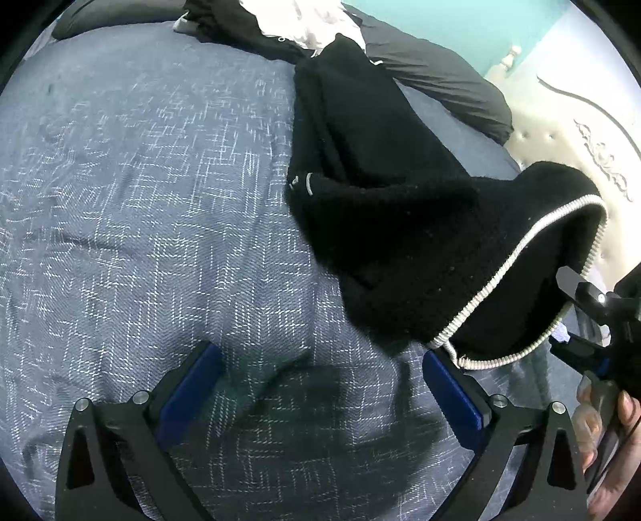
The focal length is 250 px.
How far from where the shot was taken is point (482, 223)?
0.272ft

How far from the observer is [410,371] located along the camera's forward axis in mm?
135

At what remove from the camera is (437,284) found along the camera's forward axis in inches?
3.72

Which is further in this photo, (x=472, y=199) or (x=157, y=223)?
(x=157, y=223)

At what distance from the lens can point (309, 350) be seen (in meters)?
0.116

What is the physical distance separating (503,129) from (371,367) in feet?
3.599

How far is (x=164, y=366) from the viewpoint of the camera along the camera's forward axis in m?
0.083

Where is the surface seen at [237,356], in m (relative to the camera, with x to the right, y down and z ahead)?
(-0.037, 0.037, 0.100)

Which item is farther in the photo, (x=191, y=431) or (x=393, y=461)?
(x=393, y=461)

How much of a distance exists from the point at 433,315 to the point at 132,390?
0.131m

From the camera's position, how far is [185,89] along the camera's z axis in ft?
0.523

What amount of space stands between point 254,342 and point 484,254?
0.105 meters

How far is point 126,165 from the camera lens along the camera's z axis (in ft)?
0.342

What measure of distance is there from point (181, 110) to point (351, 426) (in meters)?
0.249

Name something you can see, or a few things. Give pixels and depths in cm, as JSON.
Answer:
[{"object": "black zip jacket", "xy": [401, 224], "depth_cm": 10.0}, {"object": "bed", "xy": [140, 200], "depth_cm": 10.2}]

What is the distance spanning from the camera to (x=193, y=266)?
0.106 m

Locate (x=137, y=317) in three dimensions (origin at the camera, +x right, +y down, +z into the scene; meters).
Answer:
(-0.081, 0.020, 0.085)

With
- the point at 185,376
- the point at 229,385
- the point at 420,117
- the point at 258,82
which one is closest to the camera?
the point at 185,376
